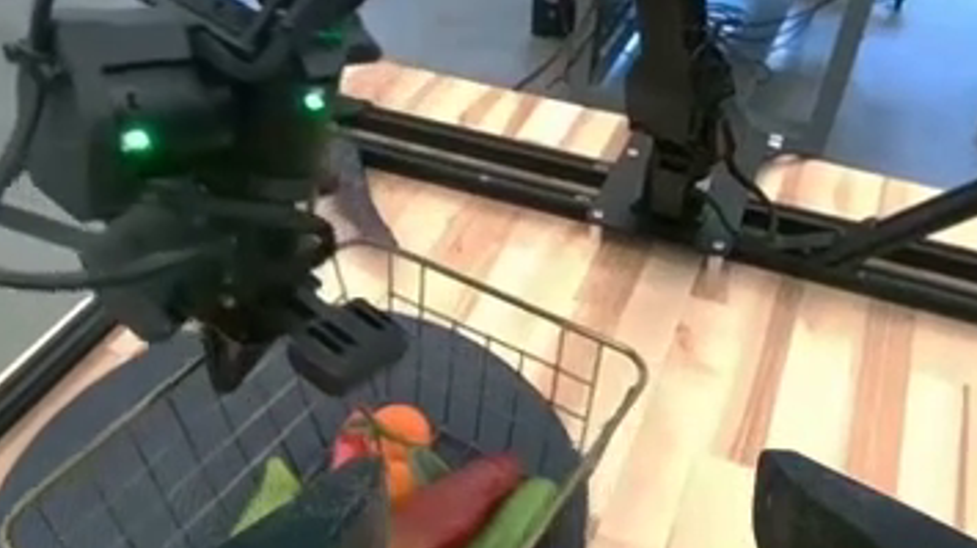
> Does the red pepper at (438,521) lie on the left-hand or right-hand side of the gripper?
Left.
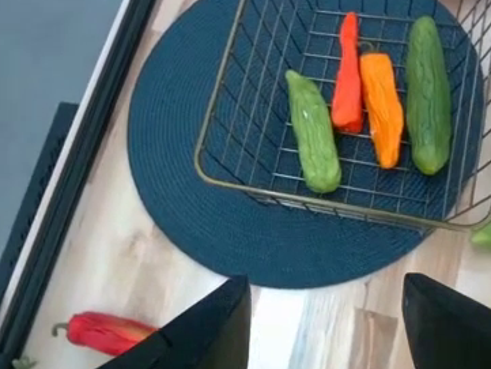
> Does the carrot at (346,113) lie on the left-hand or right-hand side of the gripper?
Right.
